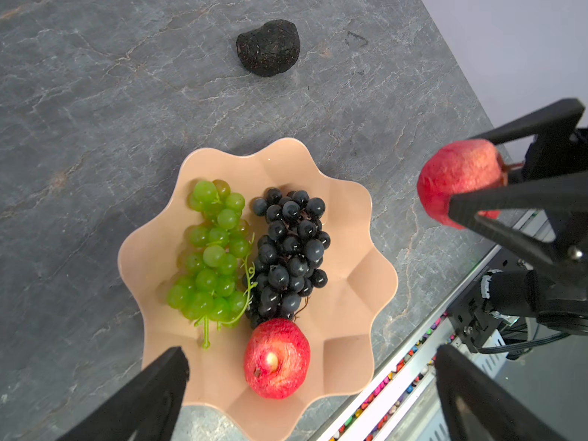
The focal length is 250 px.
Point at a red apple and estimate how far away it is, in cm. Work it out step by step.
Location: (277, 357)
Edge pixels: (245, 350), (308, 367)
Size in pixels = √((308 - 245)² + (367 - 350)²) = 65 px
Actual size ≈ 5.4 cm
Depth = focal length · actual size / size in pixels = 250 · 5.4 / 65 = 20.8 cm
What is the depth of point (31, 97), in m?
0.251
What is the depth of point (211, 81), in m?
0.322
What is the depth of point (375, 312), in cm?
27.0
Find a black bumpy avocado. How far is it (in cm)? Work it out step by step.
Location: (269, 45)
Edge pixels: (239, 58), (299, 39)
Size in pixels = √((299 - 239)² + (58 - 39)²) = 63 px
Actual size ≈ 7.9 cm
Depth = focal length · actual size / size in pixels = 250 · 7.9 / 63 = 31.3 cm
